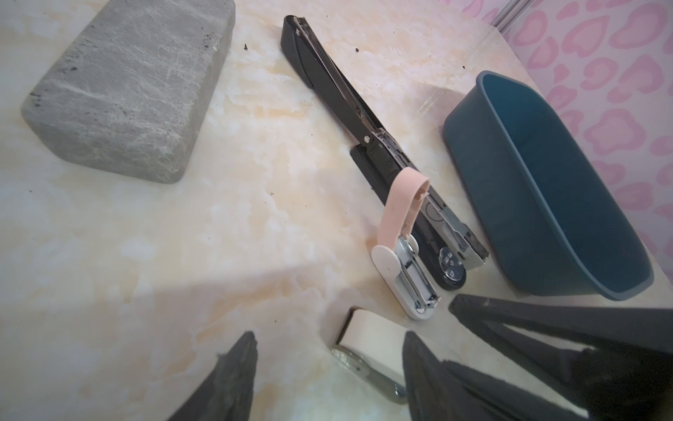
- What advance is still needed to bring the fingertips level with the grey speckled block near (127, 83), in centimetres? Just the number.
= 8.7
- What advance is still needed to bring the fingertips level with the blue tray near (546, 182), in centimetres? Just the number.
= 23.9
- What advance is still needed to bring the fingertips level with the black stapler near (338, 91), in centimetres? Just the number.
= 17.8
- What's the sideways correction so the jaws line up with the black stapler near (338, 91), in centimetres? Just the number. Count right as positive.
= 1.3
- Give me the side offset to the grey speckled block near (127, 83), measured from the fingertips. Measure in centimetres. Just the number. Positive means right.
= -11.0
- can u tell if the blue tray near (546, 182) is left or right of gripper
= right
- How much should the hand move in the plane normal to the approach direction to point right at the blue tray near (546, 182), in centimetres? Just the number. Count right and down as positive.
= 30.5, 2.6
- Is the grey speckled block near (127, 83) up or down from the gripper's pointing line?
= up
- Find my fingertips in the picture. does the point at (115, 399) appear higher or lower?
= lower
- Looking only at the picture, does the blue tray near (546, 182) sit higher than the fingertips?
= yes
